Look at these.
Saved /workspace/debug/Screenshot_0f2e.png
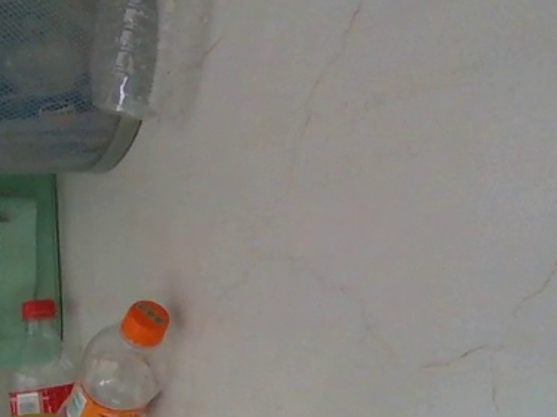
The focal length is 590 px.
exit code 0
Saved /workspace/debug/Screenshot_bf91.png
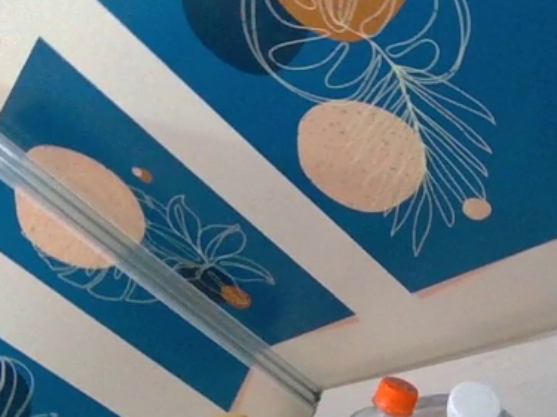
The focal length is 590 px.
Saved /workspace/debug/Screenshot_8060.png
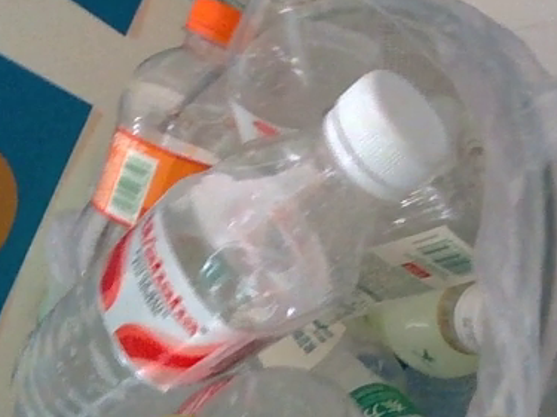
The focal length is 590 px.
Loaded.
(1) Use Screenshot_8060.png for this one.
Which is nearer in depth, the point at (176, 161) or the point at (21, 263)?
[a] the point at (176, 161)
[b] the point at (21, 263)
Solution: a
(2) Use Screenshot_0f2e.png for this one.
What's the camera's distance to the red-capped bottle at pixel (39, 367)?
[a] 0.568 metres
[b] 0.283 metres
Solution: a
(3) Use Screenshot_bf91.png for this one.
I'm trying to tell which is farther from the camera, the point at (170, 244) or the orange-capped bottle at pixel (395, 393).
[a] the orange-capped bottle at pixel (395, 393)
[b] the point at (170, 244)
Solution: b
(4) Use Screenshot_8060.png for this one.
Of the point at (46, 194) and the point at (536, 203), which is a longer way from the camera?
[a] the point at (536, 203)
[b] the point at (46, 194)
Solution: b
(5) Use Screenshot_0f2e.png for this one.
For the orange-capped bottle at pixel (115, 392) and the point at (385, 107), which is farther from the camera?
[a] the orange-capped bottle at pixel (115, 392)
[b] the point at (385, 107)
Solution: a
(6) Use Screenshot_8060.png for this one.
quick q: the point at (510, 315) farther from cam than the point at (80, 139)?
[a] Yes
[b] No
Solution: b
